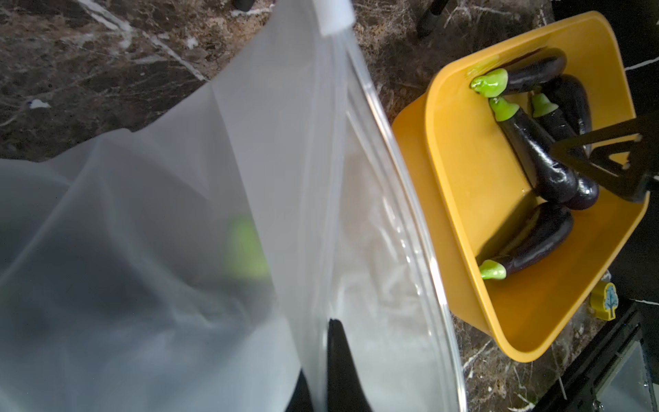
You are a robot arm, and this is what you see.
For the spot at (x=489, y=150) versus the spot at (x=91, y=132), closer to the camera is the spot at (x=91, y=132).
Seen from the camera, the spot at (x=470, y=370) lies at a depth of 26.9 cm.
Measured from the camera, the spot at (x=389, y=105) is 24.4 cm away.
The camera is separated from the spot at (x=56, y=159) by 14.2 cm.
